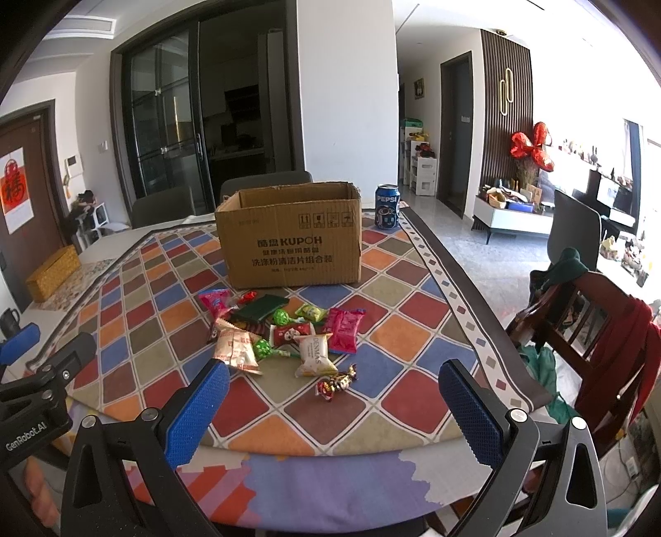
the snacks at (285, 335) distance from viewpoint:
329 millimeters
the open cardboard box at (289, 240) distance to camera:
385 millimeters
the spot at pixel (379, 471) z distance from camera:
190 millimeters
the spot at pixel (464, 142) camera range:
2549 millimeters
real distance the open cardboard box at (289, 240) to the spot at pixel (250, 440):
284 millimeters
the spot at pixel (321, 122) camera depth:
1316 millimeters
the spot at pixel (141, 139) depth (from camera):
1343 millimeters
